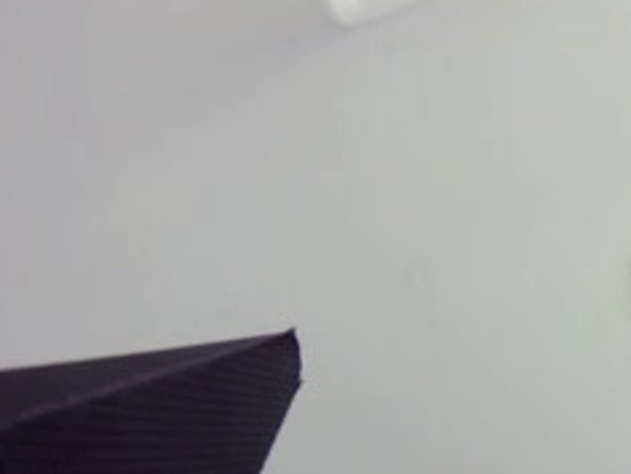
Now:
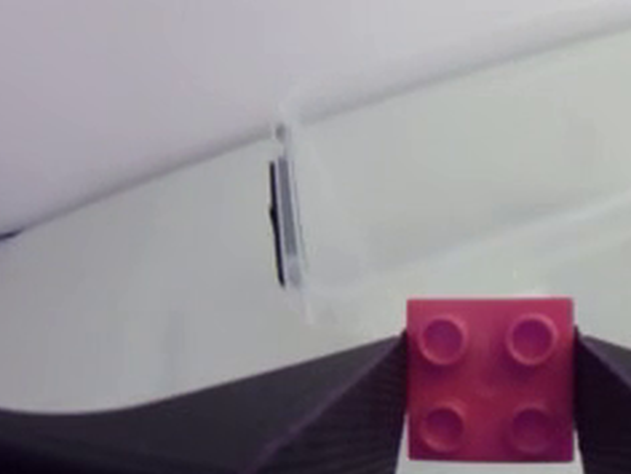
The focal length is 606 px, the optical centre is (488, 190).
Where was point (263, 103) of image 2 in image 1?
out of view
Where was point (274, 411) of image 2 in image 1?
on the gripper
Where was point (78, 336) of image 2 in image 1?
out of view
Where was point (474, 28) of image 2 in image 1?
out of view
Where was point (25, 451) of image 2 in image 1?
on the gripper
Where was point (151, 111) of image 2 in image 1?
out of view
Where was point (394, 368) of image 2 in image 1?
on the gripper
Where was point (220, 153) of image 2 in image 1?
out of view
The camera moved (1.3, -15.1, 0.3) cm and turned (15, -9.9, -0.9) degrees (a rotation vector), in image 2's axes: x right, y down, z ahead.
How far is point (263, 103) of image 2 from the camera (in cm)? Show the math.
In image 1: out of view, so can't triangulate
Depth ≈ 62.4 cm
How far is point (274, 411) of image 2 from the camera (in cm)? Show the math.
In image 1: it moves with the camera, so can't triangulate
Depth ≈ 6.1 cm
